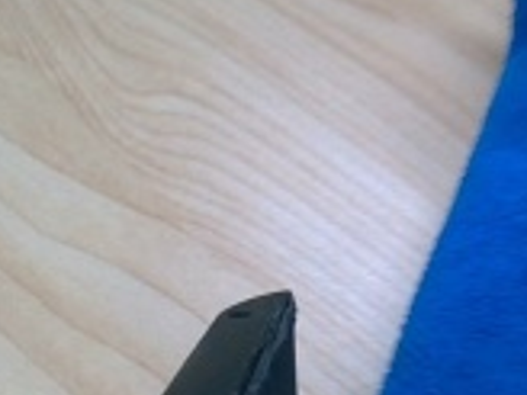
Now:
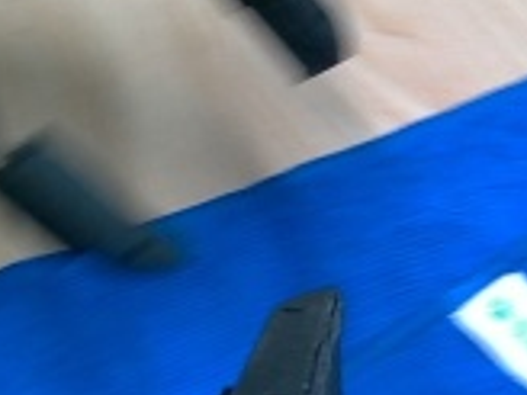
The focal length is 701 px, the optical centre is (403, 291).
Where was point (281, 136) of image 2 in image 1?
out of view
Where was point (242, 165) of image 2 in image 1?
out of view
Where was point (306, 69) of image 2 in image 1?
out of view
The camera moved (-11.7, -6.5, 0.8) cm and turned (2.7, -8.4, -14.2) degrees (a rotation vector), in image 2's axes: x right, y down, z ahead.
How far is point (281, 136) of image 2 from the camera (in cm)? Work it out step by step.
In image 1: out of view, so can't triangulate
Estimated depth ~ 22.4 cm
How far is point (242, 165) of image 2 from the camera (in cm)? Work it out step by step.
In image 1: out of view, so can't triangulate
Estimated depth ~ 21.5 cm
